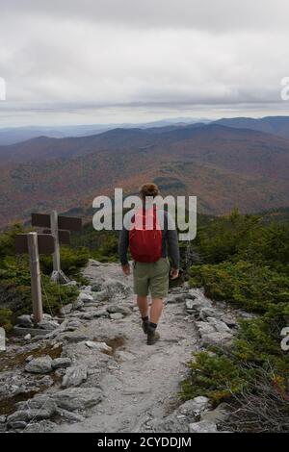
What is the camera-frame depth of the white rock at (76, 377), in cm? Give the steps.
Edges: (63, 376), (87, 376)
Physical size parallel to the image plane: about 27.3 cm
Apparent size = 87 - 63 = 24 px
Focal length: about 450 px
Depth = focal length * physical size / apparent size = 450 * 27.3 / 24 = 511.9 cm
